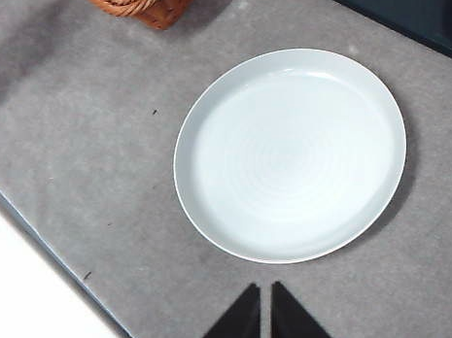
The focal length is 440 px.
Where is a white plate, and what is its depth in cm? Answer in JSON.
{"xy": [289, 156], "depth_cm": 35.8}
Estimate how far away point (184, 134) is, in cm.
37.7
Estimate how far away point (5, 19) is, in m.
0.512
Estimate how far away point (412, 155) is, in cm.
33.6
